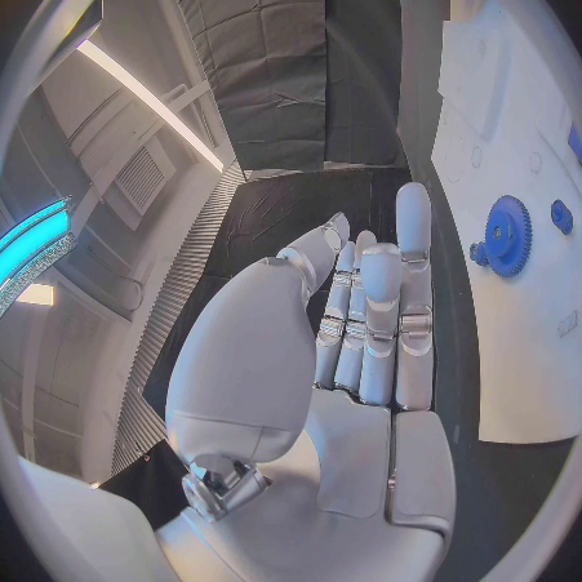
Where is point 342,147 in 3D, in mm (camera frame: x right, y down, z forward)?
(352, -796, 1029)

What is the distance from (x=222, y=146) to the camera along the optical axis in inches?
81.48

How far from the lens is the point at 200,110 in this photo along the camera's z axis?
6.169 feet

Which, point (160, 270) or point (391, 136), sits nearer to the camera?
point (391, 136)

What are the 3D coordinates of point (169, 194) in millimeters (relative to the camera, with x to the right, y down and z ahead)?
(-1521, -954, 1770)

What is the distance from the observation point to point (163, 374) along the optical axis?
34.72 inches

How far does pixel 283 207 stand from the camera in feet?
3.589

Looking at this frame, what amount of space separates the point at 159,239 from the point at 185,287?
2.646ft

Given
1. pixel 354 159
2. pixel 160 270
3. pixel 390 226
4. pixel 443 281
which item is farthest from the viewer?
pixel 160 270

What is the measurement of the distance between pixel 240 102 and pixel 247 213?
63.7 centimetres

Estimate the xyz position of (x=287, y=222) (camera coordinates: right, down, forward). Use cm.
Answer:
(-2.4, -33.1, 102.6)

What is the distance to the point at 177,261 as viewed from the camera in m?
1.436

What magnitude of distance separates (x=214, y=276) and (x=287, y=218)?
0.538 meters

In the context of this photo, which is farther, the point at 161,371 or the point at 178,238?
the point at 178,238

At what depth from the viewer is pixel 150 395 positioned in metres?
0.844

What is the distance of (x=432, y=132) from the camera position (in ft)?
0.793

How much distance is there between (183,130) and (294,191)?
44.31 inches

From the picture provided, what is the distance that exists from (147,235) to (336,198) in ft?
6.640

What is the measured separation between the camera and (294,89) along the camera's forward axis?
0.791 m

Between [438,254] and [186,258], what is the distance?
1.669 meters

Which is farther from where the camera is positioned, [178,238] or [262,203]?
[178,238]

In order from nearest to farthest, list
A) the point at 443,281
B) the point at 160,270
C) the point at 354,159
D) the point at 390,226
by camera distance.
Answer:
the point at 443,281 < the point at 390,226 < the point at 354,159 < the point at 160,270

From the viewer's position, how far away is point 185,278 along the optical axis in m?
1.301
